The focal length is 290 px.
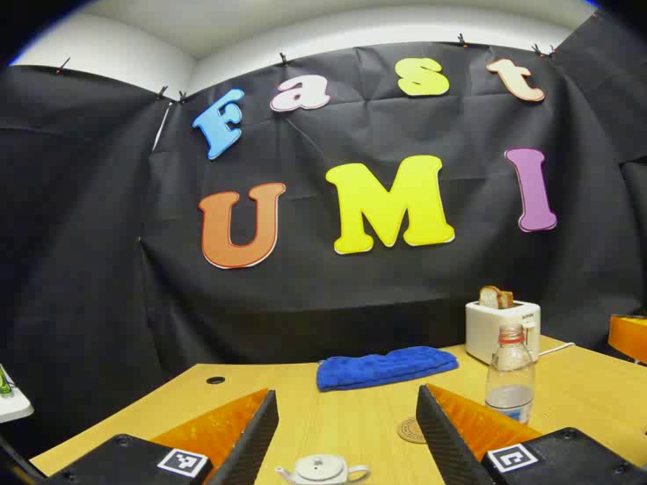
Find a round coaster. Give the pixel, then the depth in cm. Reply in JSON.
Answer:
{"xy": [411, 430], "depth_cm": 33.9}

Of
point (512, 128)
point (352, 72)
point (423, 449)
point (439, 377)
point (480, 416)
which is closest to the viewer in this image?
point (480, 416)

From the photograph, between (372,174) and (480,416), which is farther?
(372,174)

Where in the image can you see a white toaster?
(500, 329)

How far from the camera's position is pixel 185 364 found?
80.4 centimetres

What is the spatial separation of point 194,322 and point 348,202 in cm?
65.9

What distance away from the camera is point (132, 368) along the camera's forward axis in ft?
2.256

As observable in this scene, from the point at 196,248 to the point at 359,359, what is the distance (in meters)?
0.651

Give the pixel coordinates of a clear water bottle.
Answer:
(509,372)

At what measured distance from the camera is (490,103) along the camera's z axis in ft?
2.528

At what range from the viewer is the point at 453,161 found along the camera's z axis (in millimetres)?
776

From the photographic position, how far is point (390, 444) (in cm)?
31.2

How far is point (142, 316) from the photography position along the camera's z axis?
0.795 metres

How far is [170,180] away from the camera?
950mm

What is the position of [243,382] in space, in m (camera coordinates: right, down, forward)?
(-0.222, 0.412, 0.639)

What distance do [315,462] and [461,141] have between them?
98.0 centimetres

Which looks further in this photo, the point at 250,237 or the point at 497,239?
the point at 250,237

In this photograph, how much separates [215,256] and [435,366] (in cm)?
73.6

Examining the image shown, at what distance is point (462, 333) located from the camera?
0.688m

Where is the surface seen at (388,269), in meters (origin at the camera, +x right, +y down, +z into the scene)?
(0.180, 0.082, 0.754)

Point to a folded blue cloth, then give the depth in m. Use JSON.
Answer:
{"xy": [388, 366], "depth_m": 0.598}

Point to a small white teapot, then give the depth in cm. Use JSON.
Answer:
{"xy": [322, 477], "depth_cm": 17.8}
